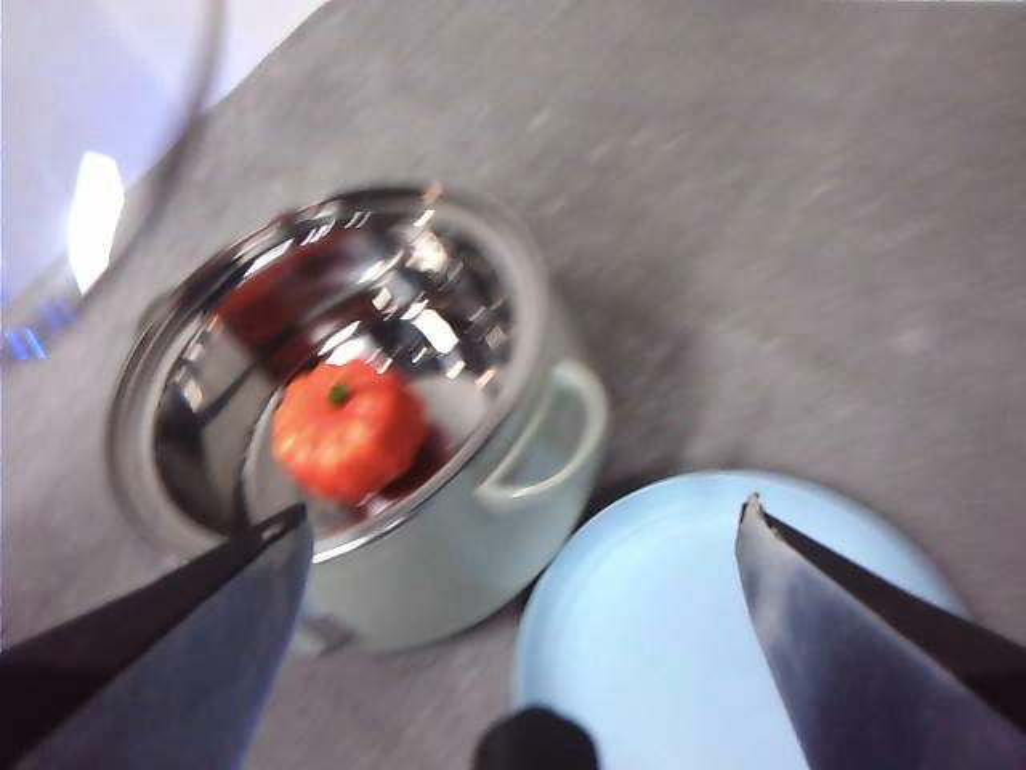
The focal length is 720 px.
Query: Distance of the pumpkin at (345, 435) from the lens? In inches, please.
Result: Looks like 14.3 in.
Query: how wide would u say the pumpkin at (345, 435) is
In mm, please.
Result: About 77 mm.
